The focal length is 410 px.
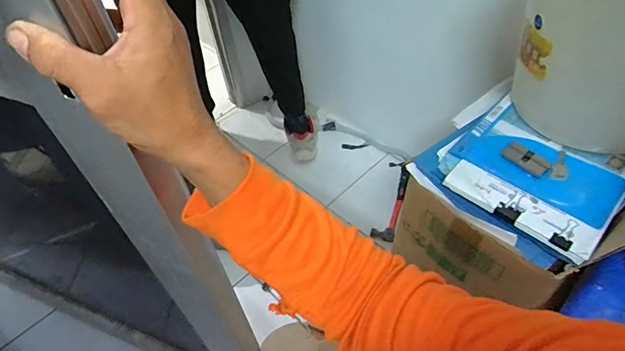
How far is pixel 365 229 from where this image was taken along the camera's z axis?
1.174m

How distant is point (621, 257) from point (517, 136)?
0.224m

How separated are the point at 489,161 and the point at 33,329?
3.669 ft

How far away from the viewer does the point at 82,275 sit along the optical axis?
104.9cm

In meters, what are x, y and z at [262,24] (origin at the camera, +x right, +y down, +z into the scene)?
(-0.138, -0.420, 1.145)

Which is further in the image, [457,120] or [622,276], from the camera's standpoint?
[457,120]

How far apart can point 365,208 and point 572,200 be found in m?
0.664

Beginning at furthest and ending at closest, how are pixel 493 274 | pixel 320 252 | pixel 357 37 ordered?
1. pixel 357 37
2. pixel 493 274
3. pixel 320 252

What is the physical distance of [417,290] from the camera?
13.91 inches

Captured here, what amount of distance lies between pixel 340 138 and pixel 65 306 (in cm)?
92.9

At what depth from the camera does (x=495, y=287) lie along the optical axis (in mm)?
630

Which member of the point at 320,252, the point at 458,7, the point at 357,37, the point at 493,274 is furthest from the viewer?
the point at 357,37

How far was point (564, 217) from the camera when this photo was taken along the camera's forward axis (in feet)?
1.856

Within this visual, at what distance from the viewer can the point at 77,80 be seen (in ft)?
0.775

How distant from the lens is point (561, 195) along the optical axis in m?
0.593

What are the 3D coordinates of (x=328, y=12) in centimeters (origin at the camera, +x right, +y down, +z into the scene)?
(4.9, -50.8, 128.0)

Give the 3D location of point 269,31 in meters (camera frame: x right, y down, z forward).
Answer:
(-0.121, -0.404, 1.153)

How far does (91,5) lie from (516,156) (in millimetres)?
592

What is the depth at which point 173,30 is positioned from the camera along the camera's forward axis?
26.1 cm

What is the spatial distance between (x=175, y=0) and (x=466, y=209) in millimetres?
934

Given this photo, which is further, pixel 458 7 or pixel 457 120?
pixel 458 7

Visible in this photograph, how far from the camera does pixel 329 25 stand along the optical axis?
1310 millimetres

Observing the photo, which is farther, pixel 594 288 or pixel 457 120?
pixel 457 120
